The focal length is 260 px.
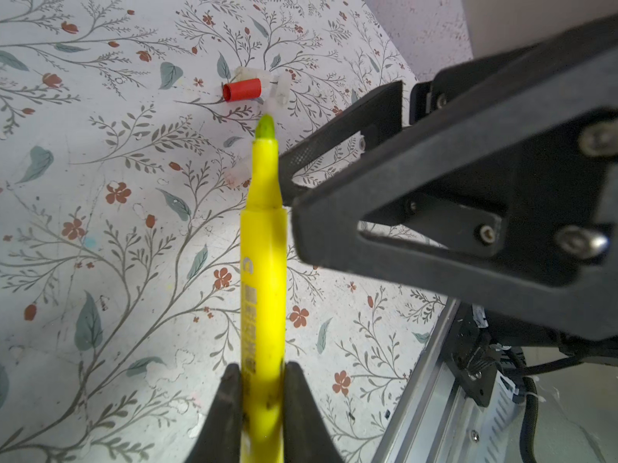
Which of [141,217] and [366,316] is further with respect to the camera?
[366,316]

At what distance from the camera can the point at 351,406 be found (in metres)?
0.23

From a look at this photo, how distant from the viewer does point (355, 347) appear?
251mm

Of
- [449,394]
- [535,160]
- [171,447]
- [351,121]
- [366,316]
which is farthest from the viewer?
[449,394]

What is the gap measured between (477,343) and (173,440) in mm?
332

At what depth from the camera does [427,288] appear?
0.07 meters

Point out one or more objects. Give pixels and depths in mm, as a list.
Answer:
- red cap (241,90): 247 mm
- yellow pen (264,261): 77 mm

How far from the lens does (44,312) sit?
0.13 meters

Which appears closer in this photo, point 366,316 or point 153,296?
point 153,296

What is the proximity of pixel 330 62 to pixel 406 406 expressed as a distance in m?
0.40

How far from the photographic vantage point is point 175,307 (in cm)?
17.0

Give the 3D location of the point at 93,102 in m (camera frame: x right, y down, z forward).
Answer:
(-0.166, -0.094, 0.174)

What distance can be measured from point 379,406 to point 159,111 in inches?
12.22

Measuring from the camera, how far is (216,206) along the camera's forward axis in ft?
0.69

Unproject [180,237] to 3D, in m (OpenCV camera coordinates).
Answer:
(-0.099, 0.004, 0.185)

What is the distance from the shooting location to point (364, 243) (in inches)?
2.68

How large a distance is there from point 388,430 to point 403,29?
0.61 metres

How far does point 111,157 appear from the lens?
17.2 cm
